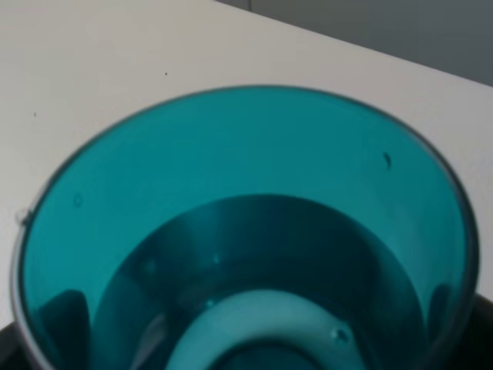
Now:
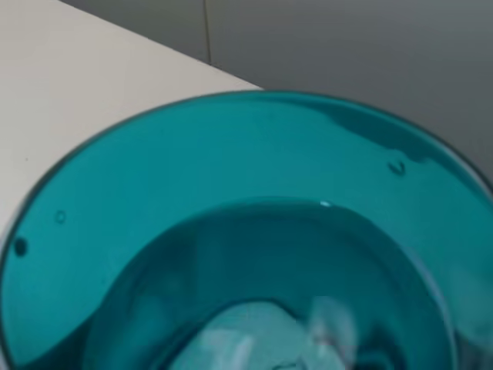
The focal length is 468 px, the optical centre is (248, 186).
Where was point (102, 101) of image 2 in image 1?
[128, 64]
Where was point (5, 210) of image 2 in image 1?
[0, 197]
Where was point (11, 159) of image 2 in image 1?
[13, 134]
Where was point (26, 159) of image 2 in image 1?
[32, 134]
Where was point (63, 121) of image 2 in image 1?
[80, 88]
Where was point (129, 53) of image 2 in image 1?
[161, 11]
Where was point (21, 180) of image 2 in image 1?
[24, 159]
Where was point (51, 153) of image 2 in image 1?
[64, 125]
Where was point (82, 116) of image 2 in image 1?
[104, 82]
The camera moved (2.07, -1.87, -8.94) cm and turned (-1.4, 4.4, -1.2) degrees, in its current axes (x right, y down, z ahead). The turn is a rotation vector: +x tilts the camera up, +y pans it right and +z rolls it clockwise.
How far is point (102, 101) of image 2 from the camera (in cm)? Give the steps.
Match in image 1: (128, 64)
Lens distortion: small
With the camera's turn undone = (128, 64) rotated by (1.4, -4.4, 1.2) degrees = (91, 46)
Shift in y = 46 - 101 = -55 px
Pixels from centre = 46 - 186 = -140 px
Depth = (focal length * move down - pixels from centre * move ahead) / shift = (468 * (-1.87) - (-140) * (-8.94)) / (-55) = (-875.16 - 1251.6) / (-55) = -2126.76 / (-55) = 38.7 cm
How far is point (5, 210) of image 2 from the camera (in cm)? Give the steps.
Match in image 1: (0, 197)
Lens distortion: small
With the camera's turn undone = (0, 197) rotated by (1.4, -4.4, 1.2) degrees = (-48, 180)
Shift in x = -48 - 5 = -53 px
Pixels from centre = -48 - 248 = -296 px
Depth = (focal length * move right - pixels from centre * move ahead) / shift = (468 * 2.07 - (-296) * (-8.94)) / (-53) = (968.76 - 2646.24) / (-53) = -1677.48 / (-53) = 31.7 cm
